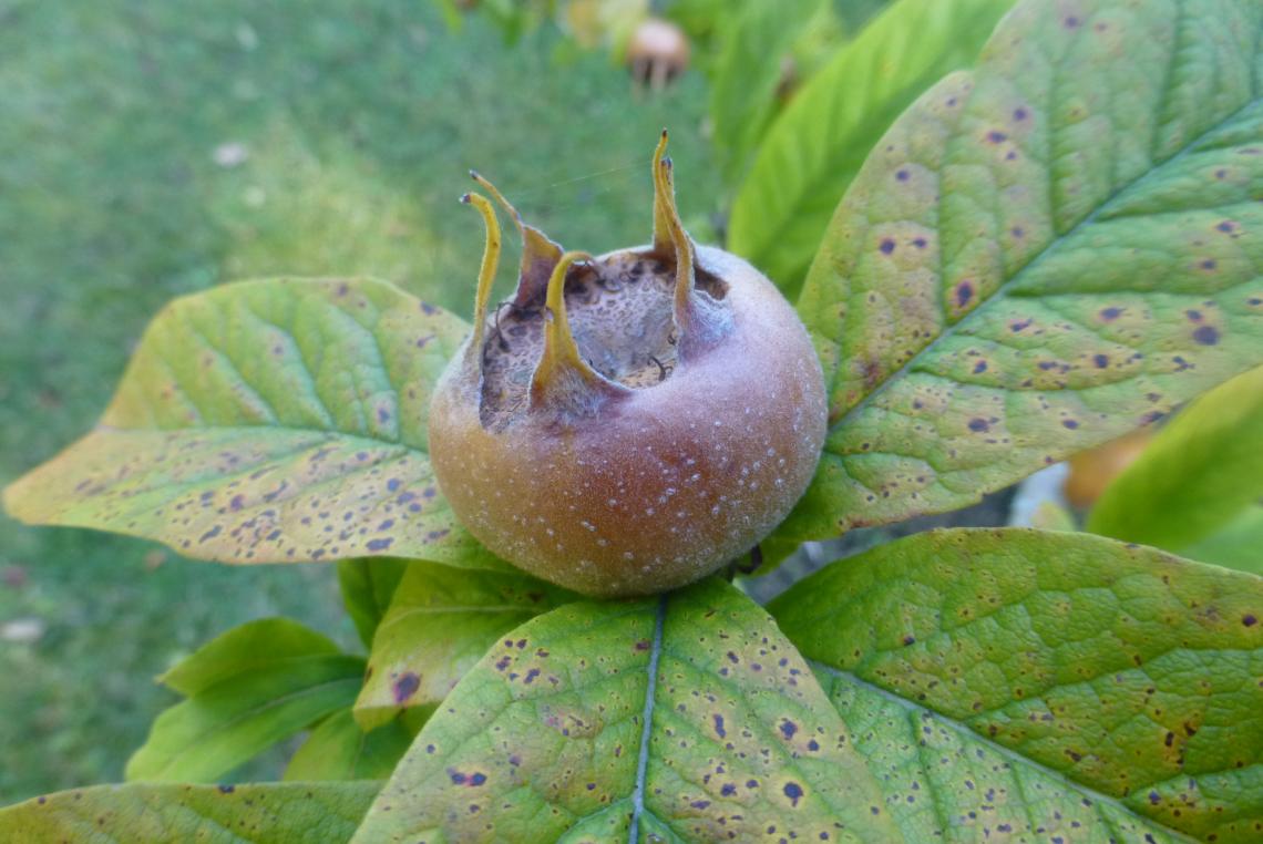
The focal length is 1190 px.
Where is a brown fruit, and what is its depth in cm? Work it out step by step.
Position in the image: (627, 410)
Edge pixels: (438, 474), (812, 349)
Size in pixels = sqrt((812 - 438)^2 + (474 - 349)^2) = 394 px
Real size: about 4.1 cm
Distance from the camera = focal length * real size / size in pixels = 1190 * 4.1 / 394 = 12.4 cm
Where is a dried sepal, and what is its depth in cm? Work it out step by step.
Position in the image: (484, 267)
Edge pixels: (479, 357), (486, 198)
Size in pixels = sqrt((486 - 479)^2 + (357 - 198)^2) = 159 px
Real size: about 1.6 cm
Distance from the camera = focal length * real size / size in pixels = 1190 * 1.6 / 159 = 12.0 cm
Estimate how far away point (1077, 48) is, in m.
0.14
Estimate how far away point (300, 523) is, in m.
0.15
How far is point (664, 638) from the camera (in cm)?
13.1
